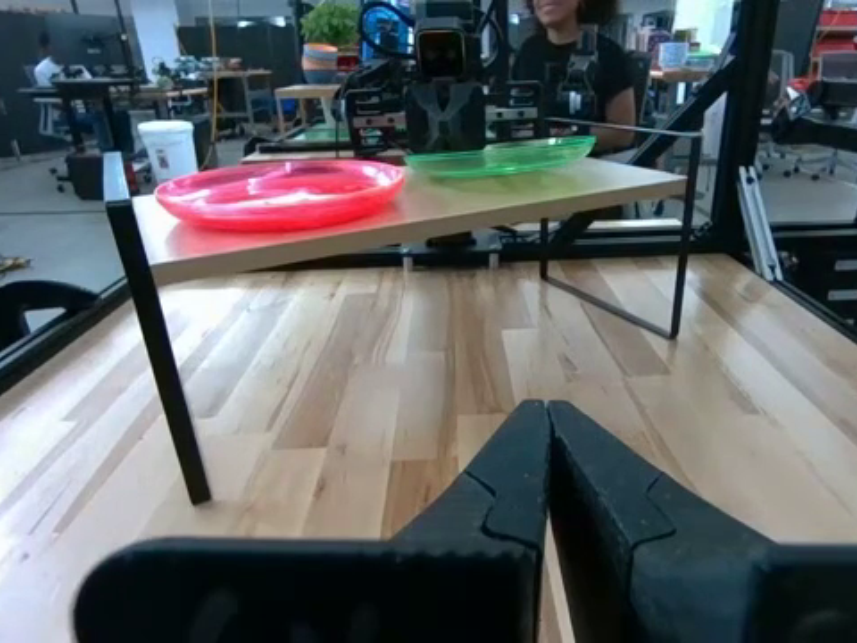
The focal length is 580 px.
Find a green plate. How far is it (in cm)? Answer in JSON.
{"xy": [516, 158], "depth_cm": 48.3}
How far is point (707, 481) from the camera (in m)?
0.354
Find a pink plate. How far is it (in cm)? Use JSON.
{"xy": [313, 181], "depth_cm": 41.1}
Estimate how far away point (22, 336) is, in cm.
55.6
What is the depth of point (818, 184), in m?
4.604
